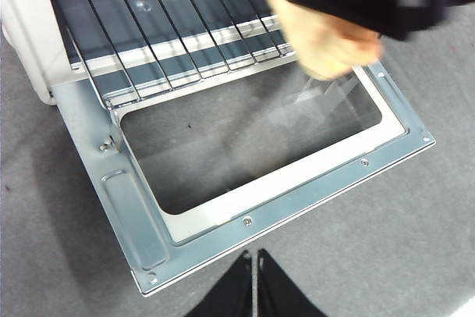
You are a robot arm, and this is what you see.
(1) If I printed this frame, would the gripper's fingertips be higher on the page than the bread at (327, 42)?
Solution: no
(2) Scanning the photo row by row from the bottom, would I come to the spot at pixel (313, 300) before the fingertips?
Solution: yes
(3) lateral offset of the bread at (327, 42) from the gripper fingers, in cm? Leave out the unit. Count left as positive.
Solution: -4.1
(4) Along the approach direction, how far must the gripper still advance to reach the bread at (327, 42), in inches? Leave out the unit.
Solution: 3.9
